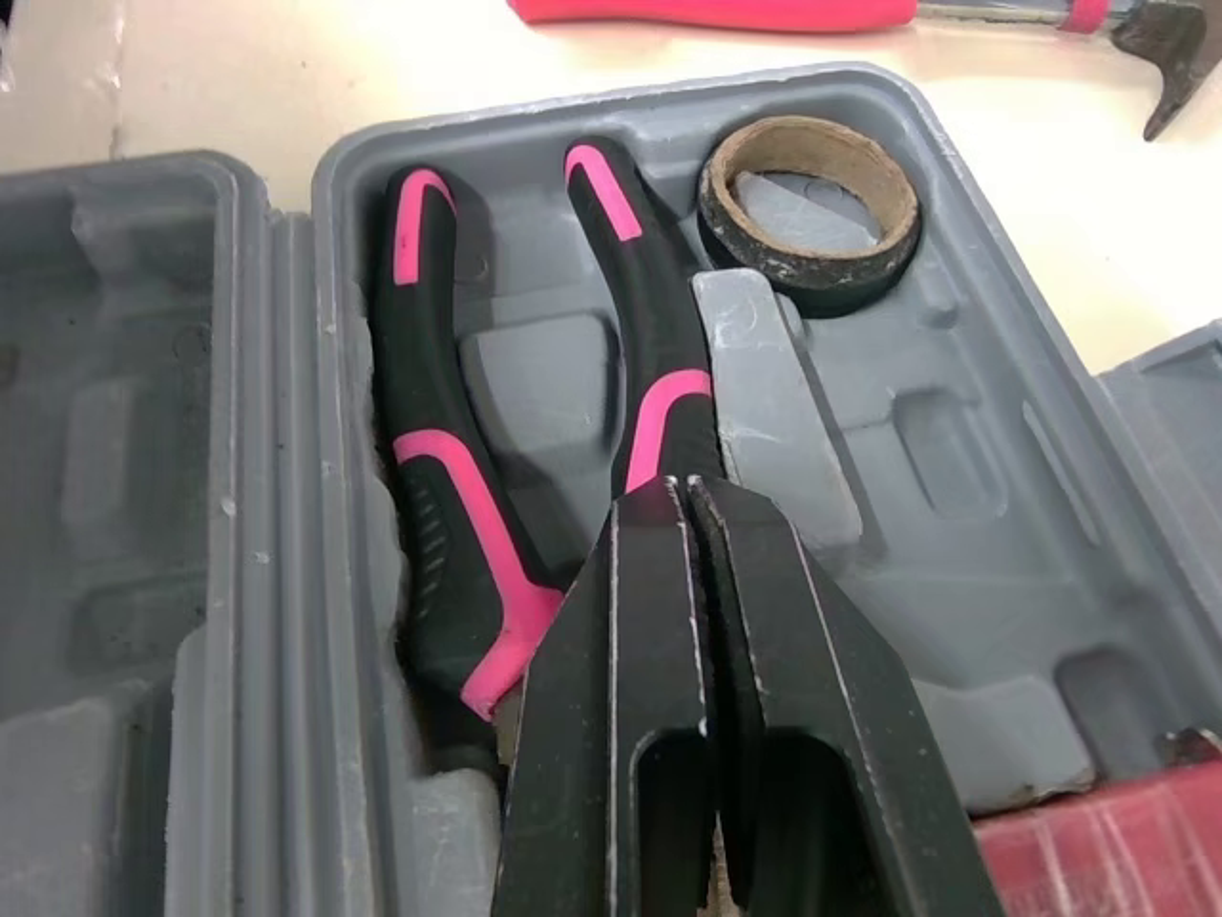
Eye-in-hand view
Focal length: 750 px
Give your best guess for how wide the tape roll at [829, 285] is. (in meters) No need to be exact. about 0.04 m
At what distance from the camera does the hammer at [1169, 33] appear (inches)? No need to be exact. about 7 in
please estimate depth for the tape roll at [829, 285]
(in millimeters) about 134 mm
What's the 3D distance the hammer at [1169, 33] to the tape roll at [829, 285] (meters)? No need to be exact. about 0.13 m
